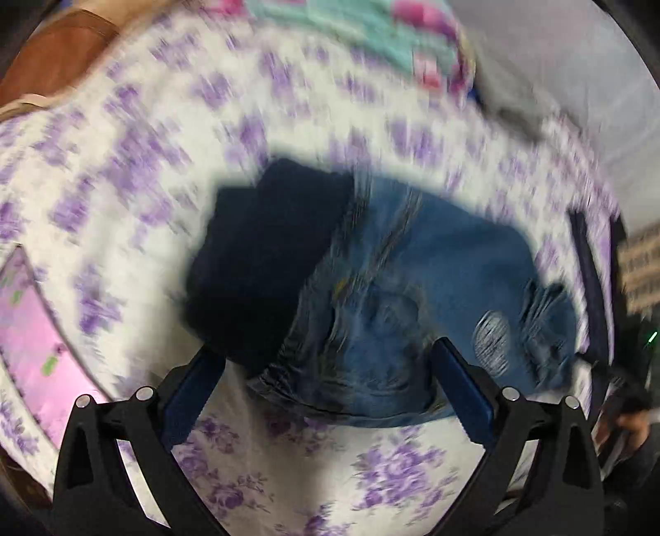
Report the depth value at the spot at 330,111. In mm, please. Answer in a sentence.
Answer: From the look of it, the spot at 330,111 is 193 mm from the camera.
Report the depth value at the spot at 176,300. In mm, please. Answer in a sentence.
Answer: From the look of it, the spot at 176,300 is 116 mm from the camera.
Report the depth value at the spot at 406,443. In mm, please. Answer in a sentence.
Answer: From the look of it, the spot at 406,443 is 138 mm from the camera.
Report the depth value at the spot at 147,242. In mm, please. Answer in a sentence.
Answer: From the look of it, the spot at 147,242 is 117 mm from the camera.
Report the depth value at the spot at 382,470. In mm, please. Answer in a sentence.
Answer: From the look of it, the spot at 382,470 is 127 mm from the camera.
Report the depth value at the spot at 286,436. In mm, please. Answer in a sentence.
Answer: From the look of it, the spot at 286,436 is 115 mm from the camera.
